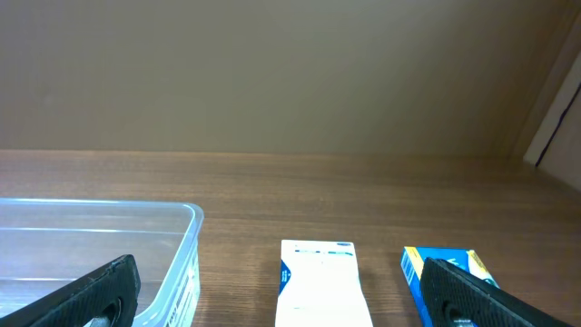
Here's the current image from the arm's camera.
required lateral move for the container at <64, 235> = Left
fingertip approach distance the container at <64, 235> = 16 centimeters
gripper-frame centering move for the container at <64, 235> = Left 22 centimeters, then down 12 centimeters
